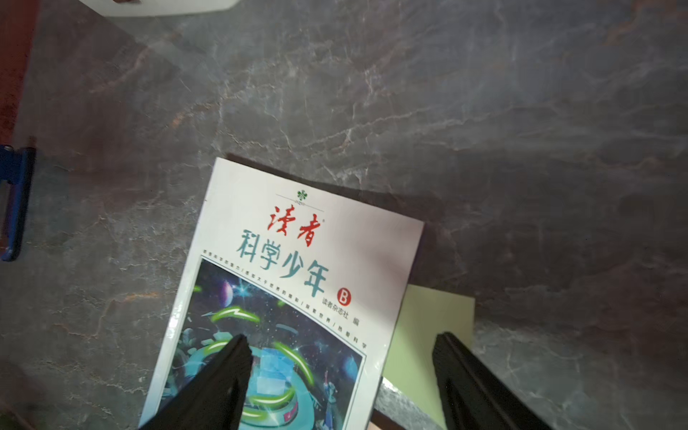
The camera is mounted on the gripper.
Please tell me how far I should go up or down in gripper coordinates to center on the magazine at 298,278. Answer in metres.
You'd move 0.039 m down.
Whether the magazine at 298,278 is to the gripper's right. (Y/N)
N
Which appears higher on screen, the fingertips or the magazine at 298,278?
The magazine at 298,278 is higher in the 2D image.
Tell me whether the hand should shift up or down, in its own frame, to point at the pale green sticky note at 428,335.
The gripper should go down.
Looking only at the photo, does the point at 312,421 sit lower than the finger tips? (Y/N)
Y.
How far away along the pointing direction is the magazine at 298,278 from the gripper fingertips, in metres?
Approximately 0.082 m.
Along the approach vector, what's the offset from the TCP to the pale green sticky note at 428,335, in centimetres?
It's 4.2 cm.
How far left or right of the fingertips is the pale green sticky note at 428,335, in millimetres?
55 mm to the right, more or less.
